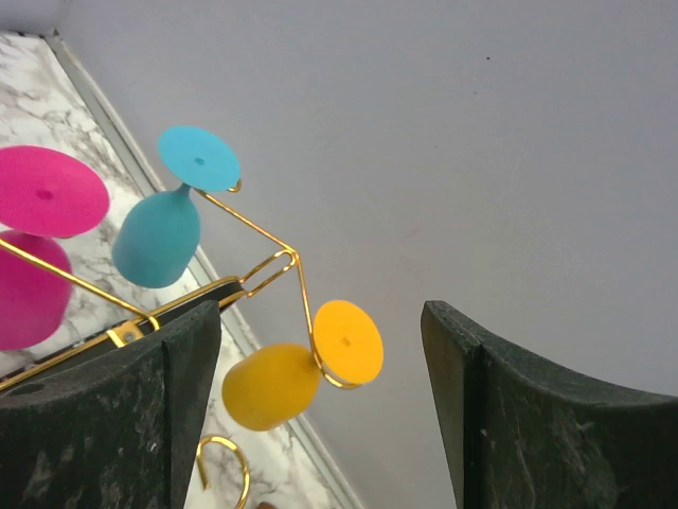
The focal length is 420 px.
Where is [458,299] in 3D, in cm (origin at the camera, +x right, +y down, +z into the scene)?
(13.2, 4.9, 47.0)

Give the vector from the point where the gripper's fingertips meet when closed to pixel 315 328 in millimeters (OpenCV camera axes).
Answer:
(-14, 40, 193)

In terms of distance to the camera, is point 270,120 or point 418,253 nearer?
point 418,253

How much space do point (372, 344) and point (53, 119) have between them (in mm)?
594

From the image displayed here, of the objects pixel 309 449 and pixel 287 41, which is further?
pixel 309 449

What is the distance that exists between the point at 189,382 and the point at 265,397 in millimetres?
300

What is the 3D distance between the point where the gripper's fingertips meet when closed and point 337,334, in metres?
0.212

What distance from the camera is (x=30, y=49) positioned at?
2.144ft

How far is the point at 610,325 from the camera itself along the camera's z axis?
0.392 metres

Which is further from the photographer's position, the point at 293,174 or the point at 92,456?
the point at 293,174

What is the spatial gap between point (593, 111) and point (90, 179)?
1.331ft

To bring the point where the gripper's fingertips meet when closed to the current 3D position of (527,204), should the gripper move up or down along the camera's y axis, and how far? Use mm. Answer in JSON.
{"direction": "up", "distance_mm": 69}

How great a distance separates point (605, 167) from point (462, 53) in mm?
167

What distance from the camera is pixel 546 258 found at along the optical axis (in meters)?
0.408

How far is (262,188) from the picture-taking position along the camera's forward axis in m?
0.581

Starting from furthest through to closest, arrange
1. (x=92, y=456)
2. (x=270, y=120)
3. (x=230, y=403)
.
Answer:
1. (x=270, y=120)
2. (x=230, y=403)
3. (x=92, y=456)

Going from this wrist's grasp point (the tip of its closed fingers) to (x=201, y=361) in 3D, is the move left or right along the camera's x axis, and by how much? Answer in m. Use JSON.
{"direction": "left", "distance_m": 0.035}

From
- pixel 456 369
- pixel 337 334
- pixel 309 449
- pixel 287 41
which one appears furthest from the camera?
pixel 309 449

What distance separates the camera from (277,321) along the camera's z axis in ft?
2.091

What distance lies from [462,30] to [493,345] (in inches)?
15.06

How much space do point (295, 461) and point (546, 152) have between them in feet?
1.700

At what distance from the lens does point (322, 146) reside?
51.0 cm

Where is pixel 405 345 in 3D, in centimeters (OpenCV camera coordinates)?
(8.1, 11.1, 52.3)

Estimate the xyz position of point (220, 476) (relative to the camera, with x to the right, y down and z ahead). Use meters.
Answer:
(-0.152, 0.279, 0.524)

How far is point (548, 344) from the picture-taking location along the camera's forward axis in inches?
16.88

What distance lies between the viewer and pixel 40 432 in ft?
0.188

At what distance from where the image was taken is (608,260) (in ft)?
1.243
